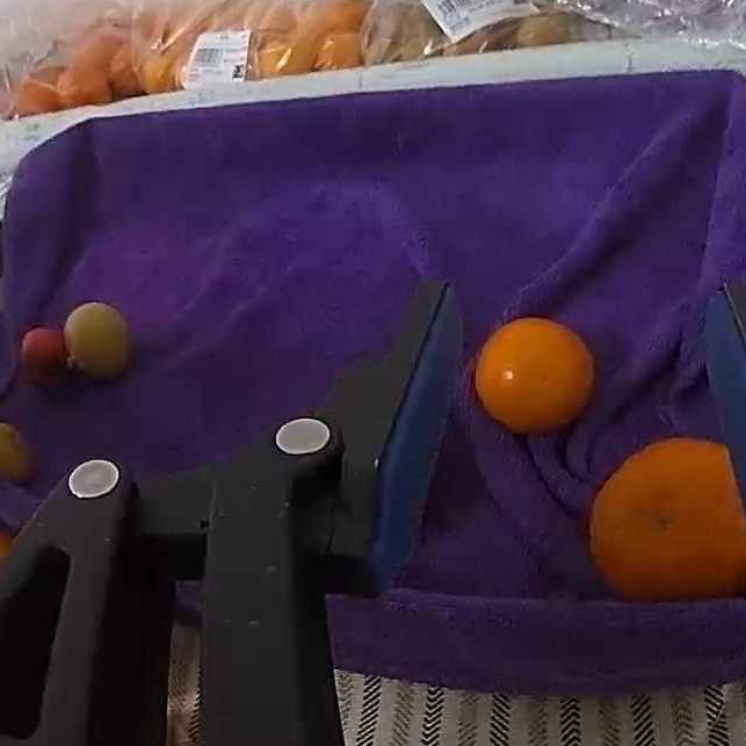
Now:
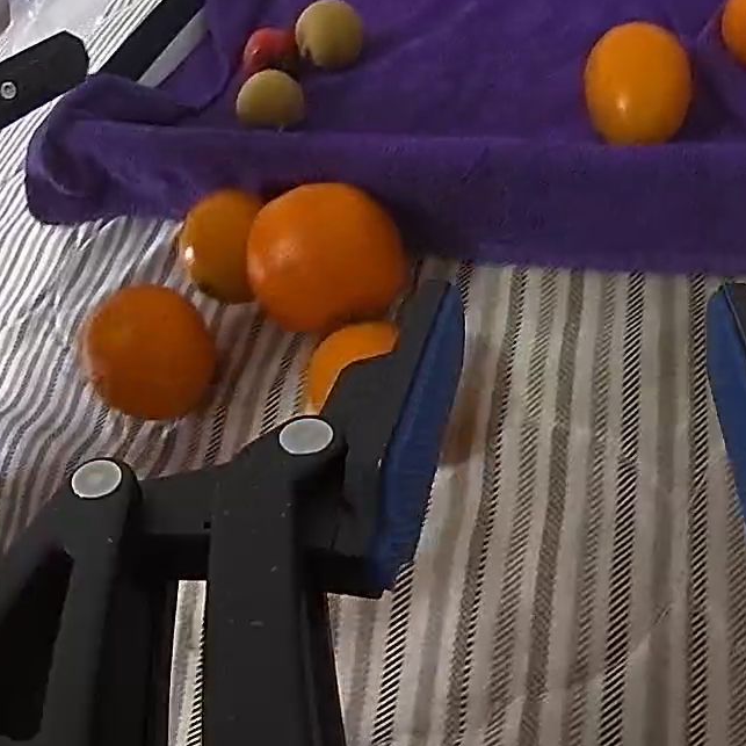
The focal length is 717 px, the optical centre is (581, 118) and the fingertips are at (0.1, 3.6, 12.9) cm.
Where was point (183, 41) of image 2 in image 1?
out of view
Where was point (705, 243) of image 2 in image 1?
[432, 672]
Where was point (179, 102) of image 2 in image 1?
out of view
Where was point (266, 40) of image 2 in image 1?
[38, 342]
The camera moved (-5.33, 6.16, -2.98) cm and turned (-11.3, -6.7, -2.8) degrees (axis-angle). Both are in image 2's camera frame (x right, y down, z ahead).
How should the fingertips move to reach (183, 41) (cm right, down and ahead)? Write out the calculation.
In image 1: out of view, so can't triangulate
Depth by eye ~ 29.3 cm
Right of the camera ~ -18.3 cm
Down from the camera ~ -3.6 cm
From the fingertips = (right, down, depth) - fingertips = (-18.3, -3.6, 29.3) - (0.1, 3.6, 12.9) = (-18.4, -7.2, 16.4) cm
Between the fingers? no
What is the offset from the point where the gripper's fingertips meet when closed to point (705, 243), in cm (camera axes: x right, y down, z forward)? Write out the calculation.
In image 1: (432, 672)
Lens distortion: too large to triangulate
Depth by eye ~ 17.4 cm
Right of the camera = (x - centre x) * depth / focal length = (705 - 581) * 17.4 / 717 = 3.0 cm
Down from the camera = (y - centre y) * depth / focal length = (243 - 118) * 17.4 / 717 = 3.0 cm
From the fingertips = (right, down, depth) - fingertips = (3.0, 3.0, 17.4) - (0.1, 3.6, 12.9) = (2.9, -0.6, 4.5) cm
Between the fingers? no
